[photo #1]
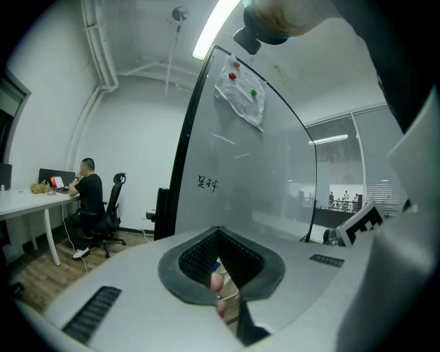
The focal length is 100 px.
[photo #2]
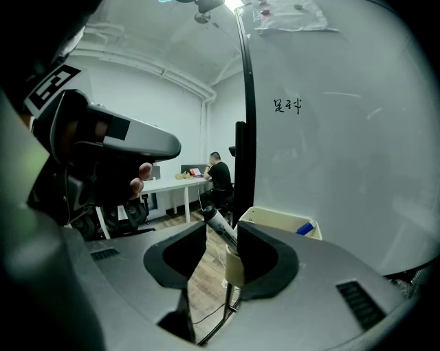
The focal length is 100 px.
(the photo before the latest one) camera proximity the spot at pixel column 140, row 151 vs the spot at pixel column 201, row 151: spot at pixel column 201, row 151
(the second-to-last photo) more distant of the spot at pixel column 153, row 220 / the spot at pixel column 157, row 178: spot at pixel column 157, row 178
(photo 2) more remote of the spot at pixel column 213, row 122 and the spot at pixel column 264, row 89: spot at pixel column 213, row 122
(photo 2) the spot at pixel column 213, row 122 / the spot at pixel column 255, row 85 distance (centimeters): 268.5
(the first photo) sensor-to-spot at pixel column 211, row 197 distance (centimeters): 23.2
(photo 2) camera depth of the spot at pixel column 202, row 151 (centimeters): 261.1
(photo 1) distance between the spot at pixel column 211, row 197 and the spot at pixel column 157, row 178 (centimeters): 194.2
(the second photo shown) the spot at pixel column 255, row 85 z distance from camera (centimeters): 16.4
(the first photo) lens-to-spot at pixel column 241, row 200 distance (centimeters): 27.8
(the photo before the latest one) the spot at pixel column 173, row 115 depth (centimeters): 197.1
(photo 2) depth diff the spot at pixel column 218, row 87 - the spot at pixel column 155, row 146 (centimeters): 232.5
